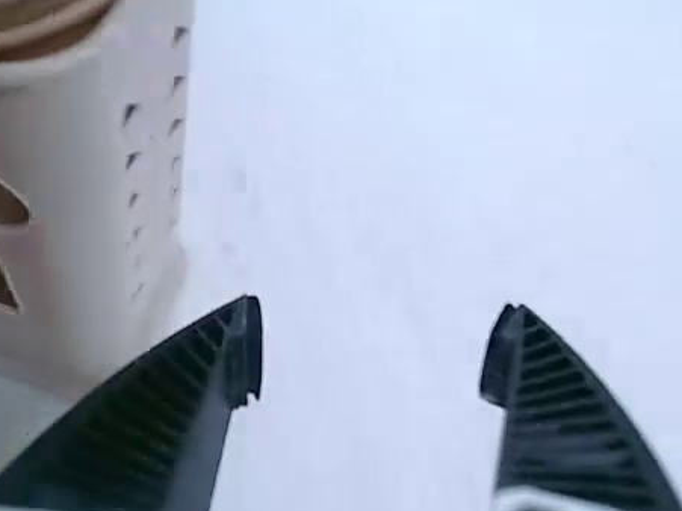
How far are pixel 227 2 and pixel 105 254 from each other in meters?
0.194

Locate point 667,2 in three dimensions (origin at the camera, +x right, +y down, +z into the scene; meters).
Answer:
(0.176, -0.138, 0.380)

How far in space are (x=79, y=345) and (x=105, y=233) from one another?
0.191 ft

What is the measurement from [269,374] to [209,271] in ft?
0.146

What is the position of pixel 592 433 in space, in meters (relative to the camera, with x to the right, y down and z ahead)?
(0.033, 0.023, 0.095)

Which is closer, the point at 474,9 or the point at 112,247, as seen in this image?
the point at 112,247

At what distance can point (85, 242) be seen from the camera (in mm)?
159

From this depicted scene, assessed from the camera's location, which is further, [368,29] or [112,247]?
[368,29]

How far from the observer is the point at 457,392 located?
0.247 m

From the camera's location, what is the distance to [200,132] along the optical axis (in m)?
0.282

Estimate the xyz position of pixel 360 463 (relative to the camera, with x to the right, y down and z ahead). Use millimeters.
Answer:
(6, 67, 230)

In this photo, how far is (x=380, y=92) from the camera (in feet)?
1.017

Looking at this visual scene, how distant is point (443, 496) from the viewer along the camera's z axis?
0.230m

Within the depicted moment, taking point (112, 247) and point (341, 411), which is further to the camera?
point (341, 411)

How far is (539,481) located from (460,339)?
173 mm

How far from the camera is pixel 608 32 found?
360mm

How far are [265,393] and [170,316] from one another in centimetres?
4.3

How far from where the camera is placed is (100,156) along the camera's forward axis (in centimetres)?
13.6

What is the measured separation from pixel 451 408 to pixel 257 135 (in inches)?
5.22

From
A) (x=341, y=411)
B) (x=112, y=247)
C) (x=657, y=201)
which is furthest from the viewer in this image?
(x=657, y=201)

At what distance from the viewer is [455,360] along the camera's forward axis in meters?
0.253

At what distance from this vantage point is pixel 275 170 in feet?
0.915

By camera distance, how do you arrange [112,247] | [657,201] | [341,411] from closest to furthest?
[112,247]
[341,411]
[657,201]
